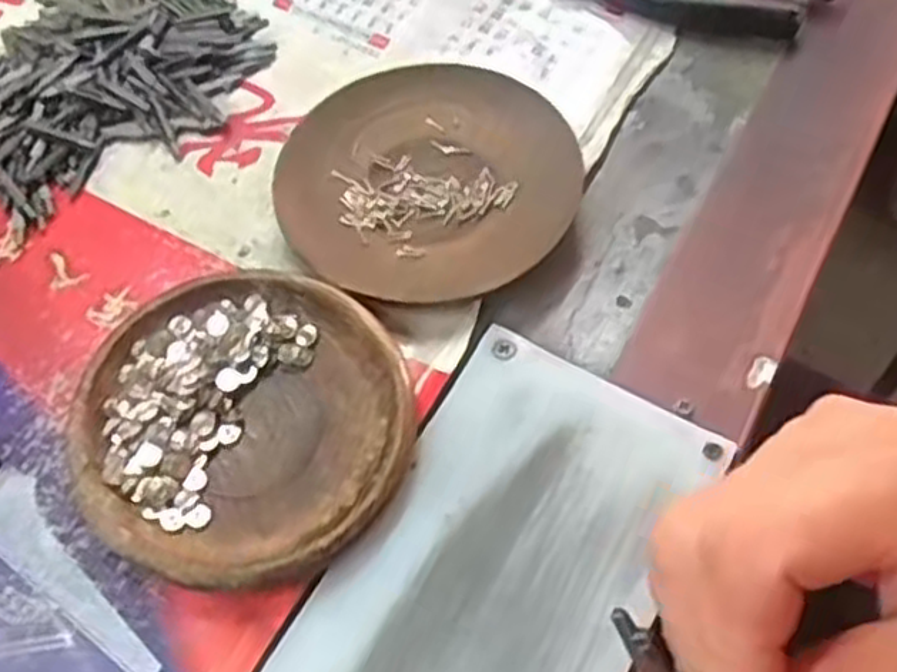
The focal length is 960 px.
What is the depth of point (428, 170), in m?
0.368
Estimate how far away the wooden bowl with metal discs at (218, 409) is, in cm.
32.4
